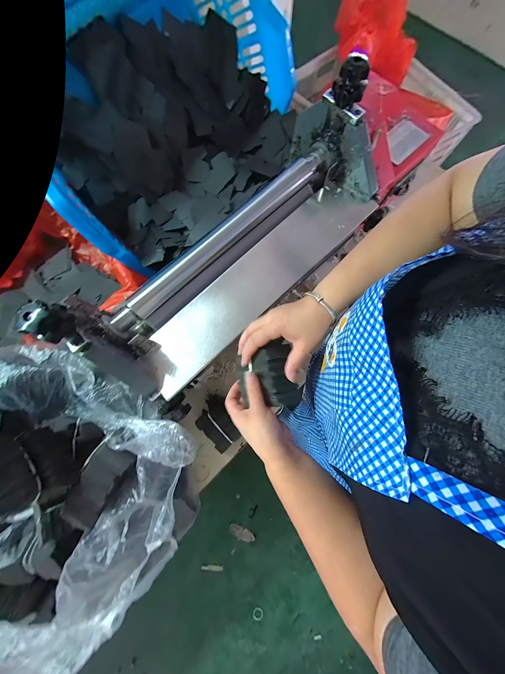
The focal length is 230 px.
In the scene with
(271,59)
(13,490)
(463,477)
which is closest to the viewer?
(463,477)

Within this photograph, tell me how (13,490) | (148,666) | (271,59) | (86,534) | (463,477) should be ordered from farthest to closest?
(148,666)
(271,59)
(86,534)
(13,490)
(463,477)

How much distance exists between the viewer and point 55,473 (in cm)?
30.8

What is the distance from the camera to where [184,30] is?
1.513 ft

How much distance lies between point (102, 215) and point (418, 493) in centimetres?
67.6

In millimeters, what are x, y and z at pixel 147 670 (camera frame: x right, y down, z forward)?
(-433, 1372, 937)

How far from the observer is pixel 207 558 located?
105.6 cm

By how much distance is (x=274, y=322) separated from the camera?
30.4cm

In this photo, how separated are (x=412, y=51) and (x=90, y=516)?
4.927 feet

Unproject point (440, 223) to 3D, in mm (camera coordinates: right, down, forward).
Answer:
(214, -129, 259)

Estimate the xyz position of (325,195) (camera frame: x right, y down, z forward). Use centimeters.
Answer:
(13.7, -26.6, 42.8)

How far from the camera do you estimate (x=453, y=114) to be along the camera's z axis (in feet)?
2.595

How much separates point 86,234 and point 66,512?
0.419m

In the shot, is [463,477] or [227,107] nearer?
[463,477]

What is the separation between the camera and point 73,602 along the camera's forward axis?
306 millimetres

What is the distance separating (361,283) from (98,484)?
1.519 feet

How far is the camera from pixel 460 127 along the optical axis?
767mm

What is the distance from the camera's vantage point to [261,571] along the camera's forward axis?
3.370 feet

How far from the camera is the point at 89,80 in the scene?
1.303ft

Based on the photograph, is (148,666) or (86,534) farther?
(148,666)

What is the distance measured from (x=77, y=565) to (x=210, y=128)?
0.817m

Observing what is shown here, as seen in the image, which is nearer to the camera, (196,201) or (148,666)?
(196,201)

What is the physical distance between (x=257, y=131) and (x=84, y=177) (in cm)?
40.3
